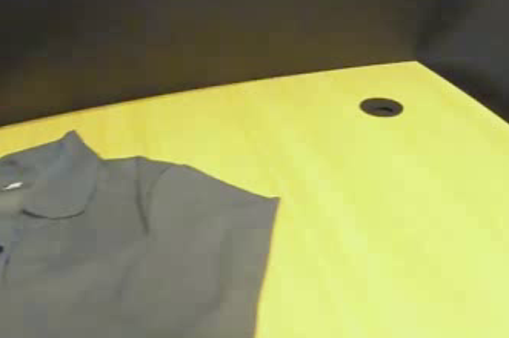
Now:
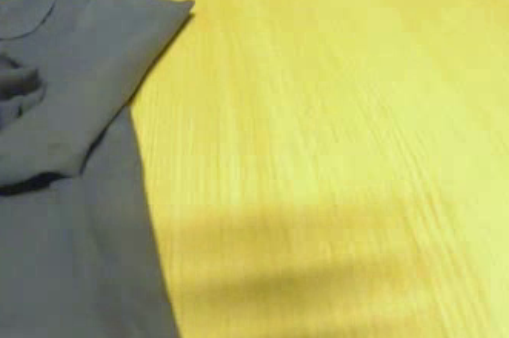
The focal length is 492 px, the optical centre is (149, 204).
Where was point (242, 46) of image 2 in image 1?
[344, 248]
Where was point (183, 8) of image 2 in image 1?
[270, 197]
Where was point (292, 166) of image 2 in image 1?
out of view
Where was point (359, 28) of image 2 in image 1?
[446, 222]
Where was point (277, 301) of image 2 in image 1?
out of view
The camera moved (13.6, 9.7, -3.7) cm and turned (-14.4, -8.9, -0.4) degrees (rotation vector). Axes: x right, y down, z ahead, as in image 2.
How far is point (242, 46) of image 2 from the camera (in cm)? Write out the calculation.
In image 1: (344, 248)
Lens distortion: too large to triangulate
Estimated depth ~ 37.9 cm
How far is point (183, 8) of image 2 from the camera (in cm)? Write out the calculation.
In image 1: (270, 197)
Lens distortion: too large to triangulate
Estimated depth ~ 41.9 cm
